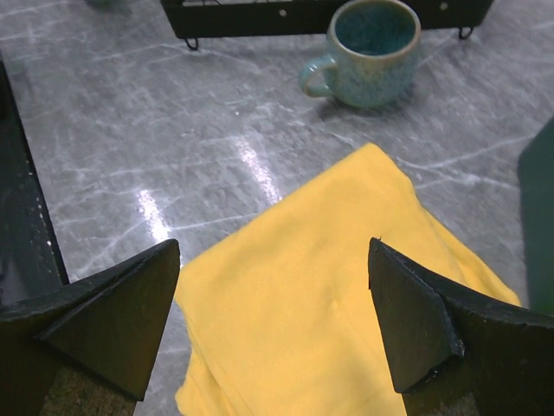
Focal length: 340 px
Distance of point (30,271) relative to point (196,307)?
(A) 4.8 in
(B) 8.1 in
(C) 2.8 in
(B)
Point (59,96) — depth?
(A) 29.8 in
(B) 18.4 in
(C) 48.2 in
(B)
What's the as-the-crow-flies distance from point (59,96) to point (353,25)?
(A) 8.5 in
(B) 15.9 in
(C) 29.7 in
(B)
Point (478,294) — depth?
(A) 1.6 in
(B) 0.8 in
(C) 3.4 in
(C)
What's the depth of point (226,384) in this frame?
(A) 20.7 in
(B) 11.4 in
(B)
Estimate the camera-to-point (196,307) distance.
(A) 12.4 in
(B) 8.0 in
(A)
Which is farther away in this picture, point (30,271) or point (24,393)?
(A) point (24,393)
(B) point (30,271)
(B)
